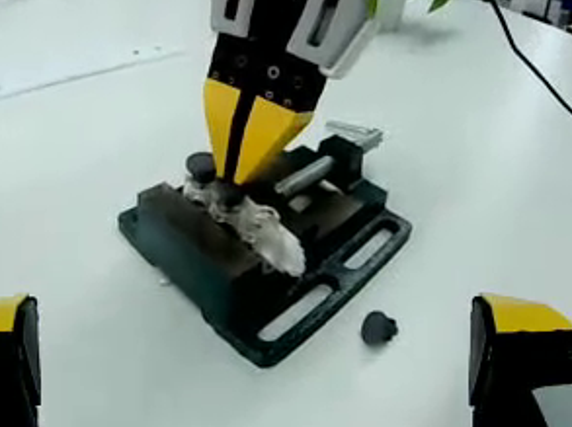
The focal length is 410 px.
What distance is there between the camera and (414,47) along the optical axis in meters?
0.689

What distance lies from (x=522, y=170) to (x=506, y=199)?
74 mm

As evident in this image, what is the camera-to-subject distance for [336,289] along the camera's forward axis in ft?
0.771

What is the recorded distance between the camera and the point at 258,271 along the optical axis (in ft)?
0.641

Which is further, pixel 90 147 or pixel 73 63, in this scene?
pixel 73 63

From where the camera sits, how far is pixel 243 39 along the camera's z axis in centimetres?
17.2

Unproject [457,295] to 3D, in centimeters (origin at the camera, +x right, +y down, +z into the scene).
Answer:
(10.9, 5.6, 24.6)

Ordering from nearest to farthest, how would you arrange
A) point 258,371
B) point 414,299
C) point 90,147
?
1. point 258,371
2. point 414,299
3. point 90,147

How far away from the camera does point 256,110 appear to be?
0.581ft

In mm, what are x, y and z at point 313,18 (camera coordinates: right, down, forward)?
(12, -79, 155)

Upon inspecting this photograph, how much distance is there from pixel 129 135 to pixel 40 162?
85 millimetres

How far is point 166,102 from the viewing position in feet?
1.304

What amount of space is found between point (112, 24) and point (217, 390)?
630 mm

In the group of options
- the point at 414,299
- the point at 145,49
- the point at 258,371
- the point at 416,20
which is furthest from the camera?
the point at 416,20

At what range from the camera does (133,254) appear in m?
0.238

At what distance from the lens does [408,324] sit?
0.742 feet

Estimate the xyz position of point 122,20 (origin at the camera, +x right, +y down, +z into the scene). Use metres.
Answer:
(-0.285, -0.329, 0.619)

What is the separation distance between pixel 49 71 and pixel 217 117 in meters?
0.363

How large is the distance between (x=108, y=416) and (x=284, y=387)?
8.2cm

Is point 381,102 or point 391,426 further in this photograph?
point 381,102

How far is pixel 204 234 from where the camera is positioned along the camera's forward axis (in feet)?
0.655

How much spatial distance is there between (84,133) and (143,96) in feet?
0.300

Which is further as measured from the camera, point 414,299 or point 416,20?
point 416,20
